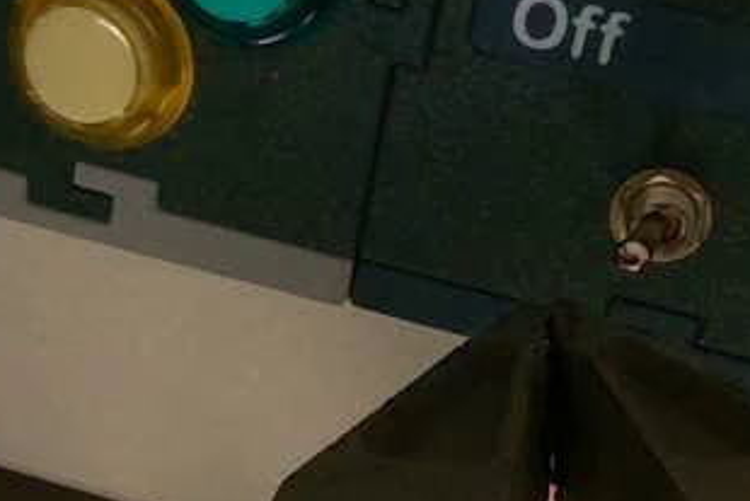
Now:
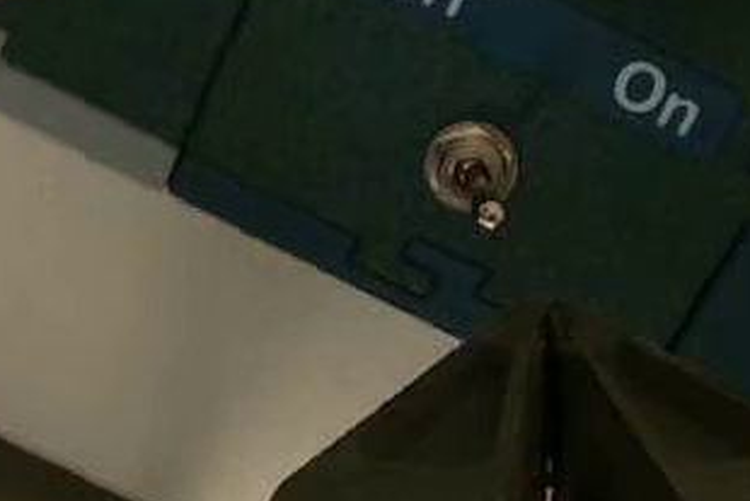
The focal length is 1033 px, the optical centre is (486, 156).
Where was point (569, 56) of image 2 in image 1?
[743, 77]
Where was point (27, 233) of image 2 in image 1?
[220, 342]
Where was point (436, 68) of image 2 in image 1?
[601, 122]
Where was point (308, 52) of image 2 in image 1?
[462, 134]
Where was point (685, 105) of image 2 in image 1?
out of view
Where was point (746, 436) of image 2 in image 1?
on the gripper
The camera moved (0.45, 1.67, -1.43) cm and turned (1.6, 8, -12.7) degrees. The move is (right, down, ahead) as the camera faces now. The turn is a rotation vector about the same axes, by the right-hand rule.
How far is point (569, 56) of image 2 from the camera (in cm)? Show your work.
In image 1: (743, 77)
Lens distortion: small
Corrected for the turn = (743, 77) rotated by (-1.6, -8, 12.7) degrees = (603, 149)
Disparity in y = 149 - 56 = 93 px
Pixels from centre = 149 - 156 = -7 px
Depth = (focal length · move down - pixels from centre · move ahead) / disparity = (1033 · 1.67 - (-7) · (-1.43)) / 93 = (1725.11 - 10.01) / 93 = 1715.1 / 93 = 18.4 cm
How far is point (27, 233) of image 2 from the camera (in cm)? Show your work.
In image 1: (220, 342)
Lens distortion: small
Corrected for the turn = (220, 342) rotated by (-1.6, -8, 12.7) degrees = (18, 299)
Disparity in y = 299 - 233 = 66 px
Pixels from centre = 299 - 156 = 143 px
Depth = (focal length · move down - pixels from centre · move ahead) / disparity = (1033 · 1.67 - 143 · (-1.43)) / 66 = (1725.11 - (-204.49)) / 66 = 1929.6 / 66 = 29.2 cm
